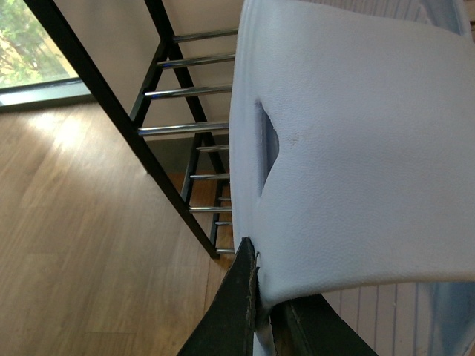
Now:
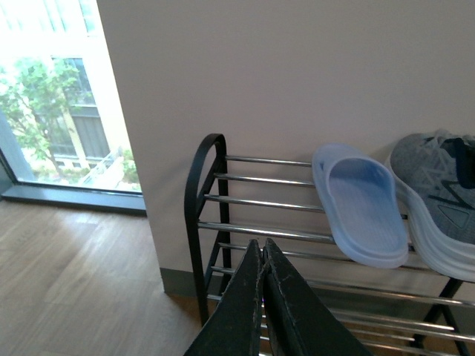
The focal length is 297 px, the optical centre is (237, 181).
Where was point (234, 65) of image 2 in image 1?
out of view
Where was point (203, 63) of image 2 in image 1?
out of view
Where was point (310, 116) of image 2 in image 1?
out of view
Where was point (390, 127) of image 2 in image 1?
out of view
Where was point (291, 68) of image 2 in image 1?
out of view
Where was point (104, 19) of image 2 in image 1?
out of view
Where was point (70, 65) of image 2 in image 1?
out of view
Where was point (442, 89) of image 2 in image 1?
out of view
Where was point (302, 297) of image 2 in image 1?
on the gripper
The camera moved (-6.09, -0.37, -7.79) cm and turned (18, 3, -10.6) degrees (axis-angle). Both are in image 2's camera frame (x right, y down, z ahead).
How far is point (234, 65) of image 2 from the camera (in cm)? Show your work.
Same point in image 1: out of view, so can't triangulate
Estimated depth ≈ 47.8 cm
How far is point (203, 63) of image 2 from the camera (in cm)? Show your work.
Same point in image 1: out of view, so can't triangulate
Estimated depth ≈ 48.2 cm
